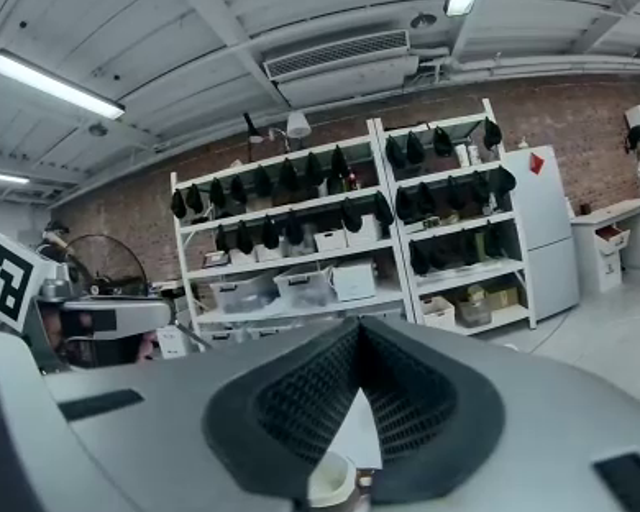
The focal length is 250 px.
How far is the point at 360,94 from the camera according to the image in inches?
97.12

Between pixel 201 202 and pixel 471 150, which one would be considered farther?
pixel 201 202

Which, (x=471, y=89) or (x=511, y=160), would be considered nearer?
(x=511, y=160)

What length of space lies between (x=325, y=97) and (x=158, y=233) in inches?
122.53

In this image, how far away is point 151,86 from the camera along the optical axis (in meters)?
2.01

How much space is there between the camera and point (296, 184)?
2097 mm

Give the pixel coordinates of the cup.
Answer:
(327, 480)

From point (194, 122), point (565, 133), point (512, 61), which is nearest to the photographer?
point (512, 61)

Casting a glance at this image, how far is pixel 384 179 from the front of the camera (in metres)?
1.93

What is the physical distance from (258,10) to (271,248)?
82.63 inches

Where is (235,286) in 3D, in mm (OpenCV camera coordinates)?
(-819, 306, 2428)

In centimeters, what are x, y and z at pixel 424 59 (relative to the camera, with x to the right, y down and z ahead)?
(107.4, -206.4, 193.6)

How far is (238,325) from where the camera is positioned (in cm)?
258.1

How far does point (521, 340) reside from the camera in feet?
5.78

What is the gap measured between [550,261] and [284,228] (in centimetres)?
251.0

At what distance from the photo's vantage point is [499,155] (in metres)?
1.66

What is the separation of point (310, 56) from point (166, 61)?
4.898ft

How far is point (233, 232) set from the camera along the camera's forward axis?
2.42m
